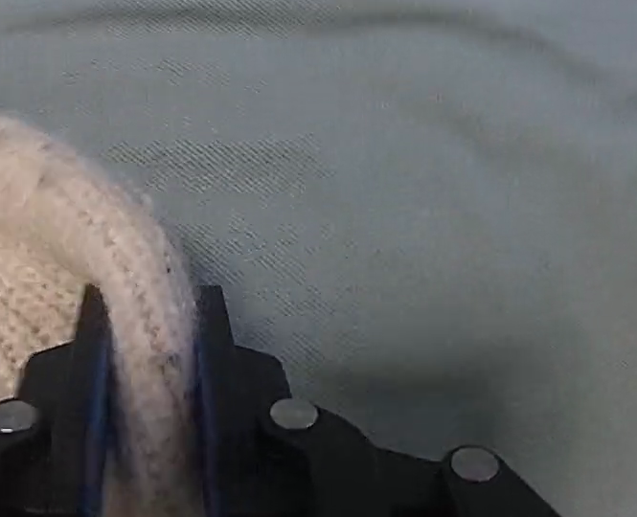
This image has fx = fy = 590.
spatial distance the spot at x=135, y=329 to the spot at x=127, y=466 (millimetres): 24
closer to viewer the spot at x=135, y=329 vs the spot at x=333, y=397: spot at x=135, y=329
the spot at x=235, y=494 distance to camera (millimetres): 71
